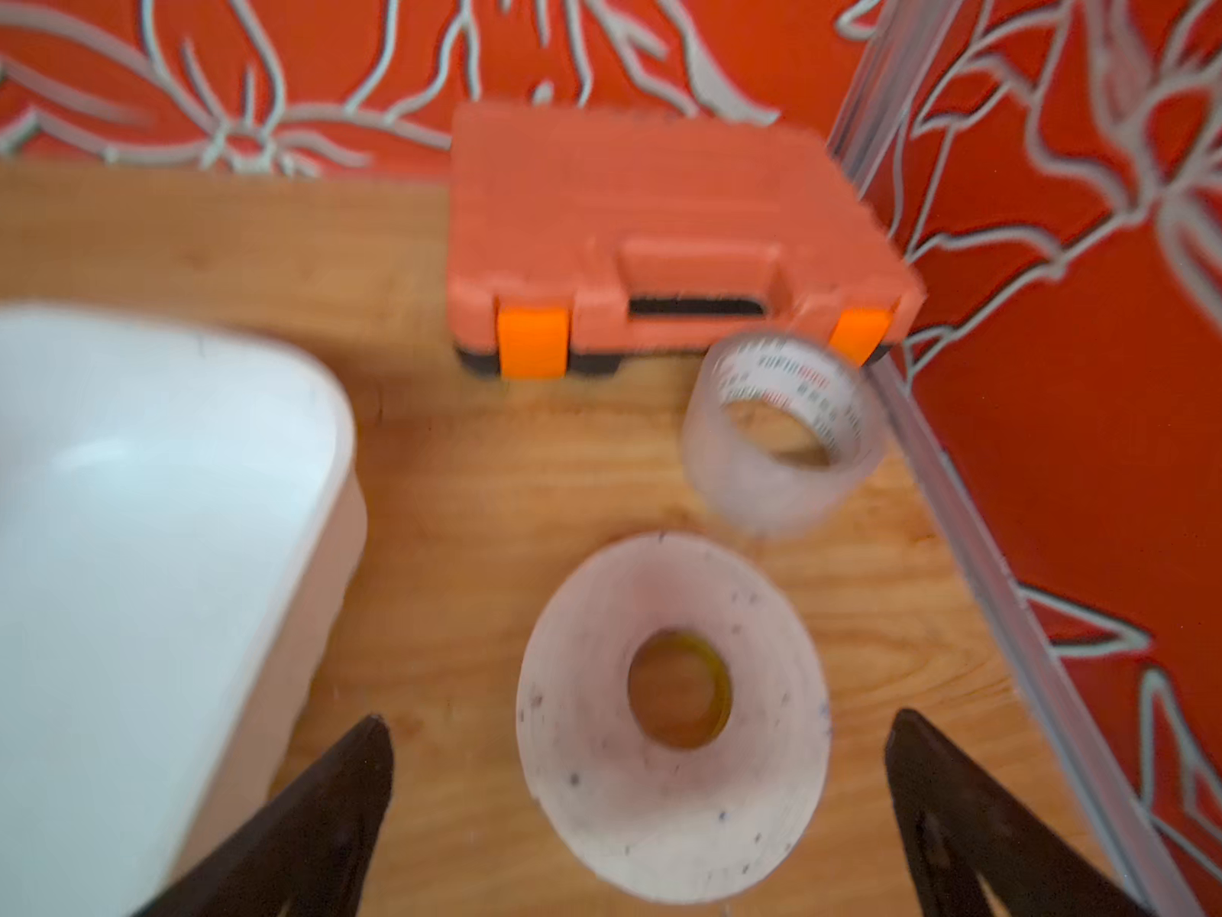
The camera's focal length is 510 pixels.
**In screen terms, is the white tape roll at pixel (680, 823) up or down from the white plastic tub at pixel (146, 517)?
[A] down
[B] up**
[A]

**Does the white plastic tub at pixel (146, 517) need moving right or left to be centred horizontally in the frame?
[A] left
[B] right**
[B]

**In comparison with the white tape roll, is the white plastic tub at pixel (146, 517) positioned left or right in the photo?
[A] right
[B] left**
[B]

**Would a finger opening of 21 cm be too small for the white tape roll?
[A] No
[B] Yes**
[A]

